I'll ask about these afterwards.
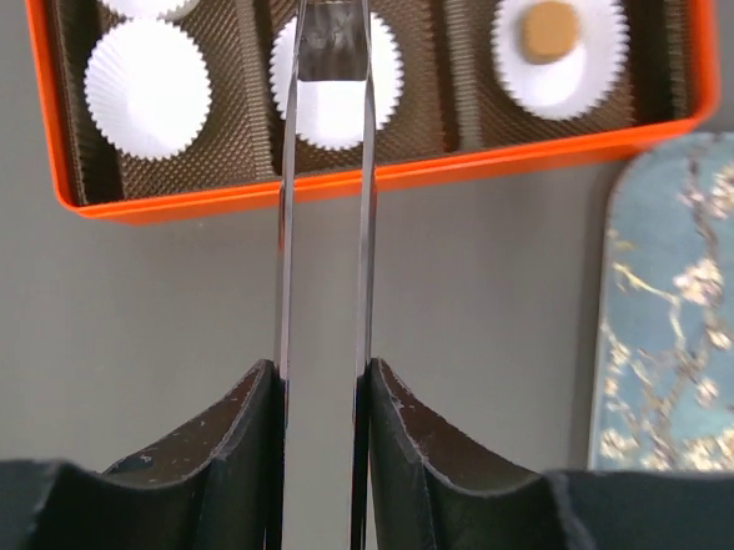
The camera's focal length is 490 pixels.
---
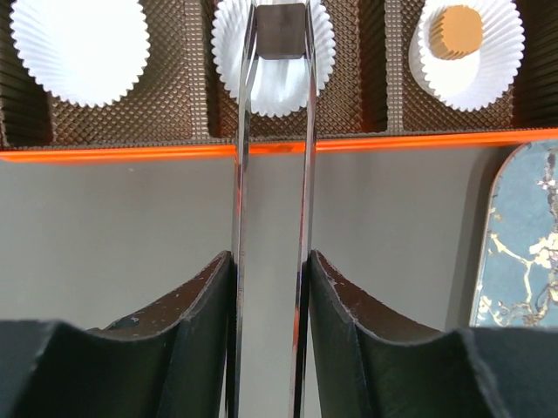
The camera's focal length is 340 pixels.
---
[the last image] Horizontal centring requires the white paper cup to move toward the left.
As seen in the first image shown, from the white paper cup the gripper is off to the right.
